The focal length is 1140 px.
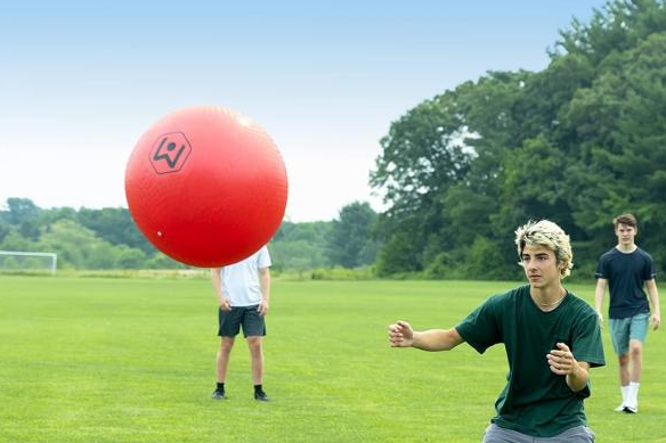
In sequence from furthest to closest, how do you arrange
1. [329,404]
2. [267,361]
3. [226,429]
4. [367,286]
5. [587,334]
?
[367,286] > [267,361] > [329,404] > [226,429] > [587,334]

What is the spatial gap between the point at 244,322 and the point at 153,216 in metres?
6.68

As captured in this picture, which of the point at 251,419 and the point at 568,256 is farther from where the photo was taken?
the point at 251,419

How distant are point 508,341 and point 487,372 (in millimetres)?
11382

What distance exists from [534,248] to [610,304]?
7965 mm

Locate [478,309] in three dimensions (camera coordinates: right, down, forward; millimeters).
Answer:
(807, 487, 6286)

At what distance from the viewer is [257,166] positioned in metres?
6.81

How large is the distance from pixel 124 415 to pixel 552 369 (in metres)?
7.60

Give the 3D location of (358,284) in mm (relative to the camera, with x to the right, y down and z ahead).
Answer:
(1641, 4009, 72560)

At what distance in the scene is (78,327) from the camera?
85.5ft

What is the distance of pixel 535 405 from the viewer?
607cm

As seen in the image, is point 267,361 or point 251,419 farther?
point 267,361

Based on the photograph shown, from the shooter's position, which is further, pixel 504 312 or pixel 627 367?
pixel 627 367

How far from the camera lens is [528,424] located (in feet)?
19.7

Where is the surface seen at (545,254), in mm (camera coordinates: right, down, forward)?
(1100, 171, 5854)

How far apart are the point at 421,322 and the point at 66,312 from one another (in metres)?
10.3

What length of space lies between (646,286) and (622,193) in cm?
6357

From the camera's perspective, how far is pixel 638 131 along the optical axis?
72978mm

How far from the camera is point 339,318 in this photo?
31175 mm

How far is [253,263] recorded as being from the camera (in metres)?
13.2

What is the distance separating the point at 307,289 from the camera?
56815mm

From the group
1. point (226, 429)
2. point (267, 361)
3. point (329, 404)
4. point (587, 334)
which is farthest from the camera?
point (267, 361)

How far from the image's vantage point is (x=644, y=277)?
12878mm
